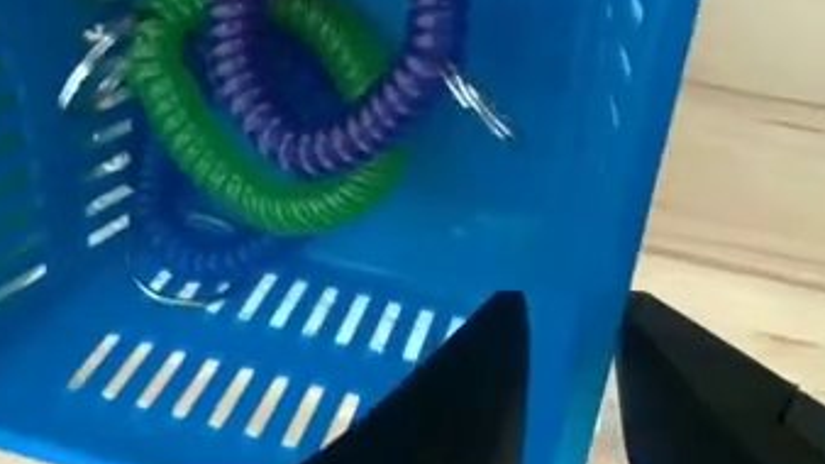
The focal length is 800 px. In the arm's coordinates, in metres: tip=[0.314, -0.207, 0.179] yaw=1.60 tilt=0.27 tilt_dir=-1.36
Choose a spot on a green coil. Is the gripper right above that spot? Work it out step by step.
Green coil: at (286, 206)
Going straight down, the gripper lands at: (673, 34)
Error right in the image ≈ -0.075 m
Error up in the image ≈ -0.016 m
Image right, in the arm's axes = (cos(yaw), sin(yaw)) = (cos(1.60), sin(1.60)) = (-0.029, 1.000)
Image up, in the arm's axes = (-sin(yaw), cos(yaw)) = (-1.000, -0.029)
Move = error right * image right + error up * image up = -0.075 * (-0.029, 1.000) + (-0.016) * (-1.000, -0.029) = (0.018, -0.075) m
Target = tip + move = (0.314, -0.207) + (0.018, -0.075) = (0.332, -0.282) m
Length of the move = sqrt(0.018^2 + (-0.075)^2) = 0.077 m
Lined up (within 0.02 m)? 0.077 >= 0.02, so no
